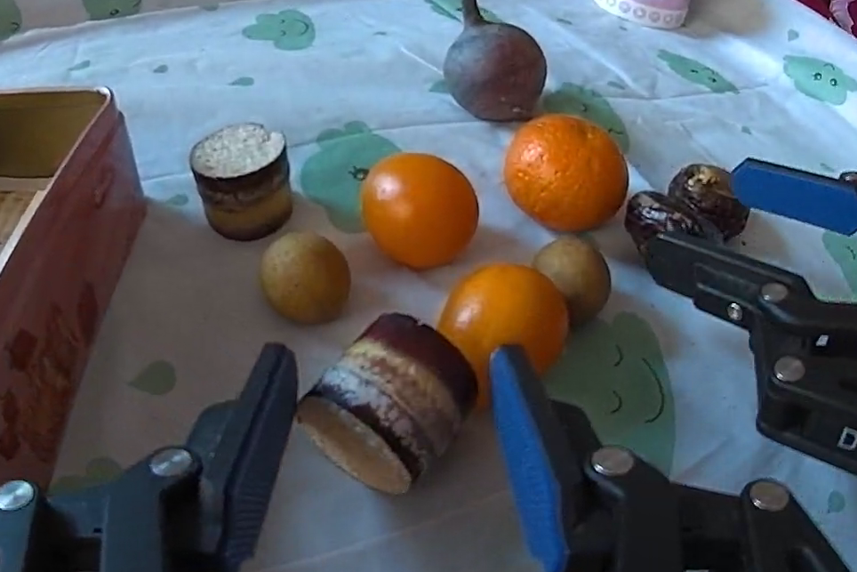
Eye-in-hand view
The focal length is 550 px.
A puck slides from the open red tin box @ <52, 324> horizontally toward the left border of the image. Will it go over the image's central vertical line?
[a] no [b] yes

[a]

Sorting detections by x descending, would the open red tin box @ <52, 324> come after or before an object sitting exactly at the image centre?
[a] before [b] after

[b]

